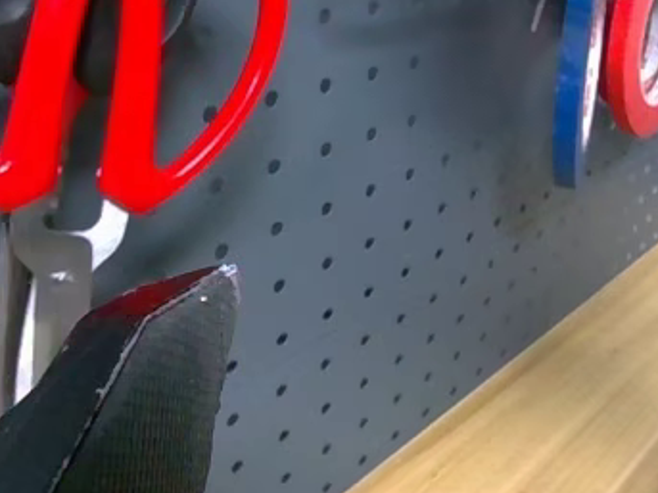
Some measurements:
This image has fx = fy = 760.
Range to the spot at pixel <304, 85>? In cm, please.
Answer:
25
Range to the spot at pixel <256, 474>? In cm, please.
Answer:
31
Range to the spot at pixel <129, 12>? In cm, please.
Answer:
16
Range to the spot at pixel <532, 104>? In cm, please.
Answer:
36
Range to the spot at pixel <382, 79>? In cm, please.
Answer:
28
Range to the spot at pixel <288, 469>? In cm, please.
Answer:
33
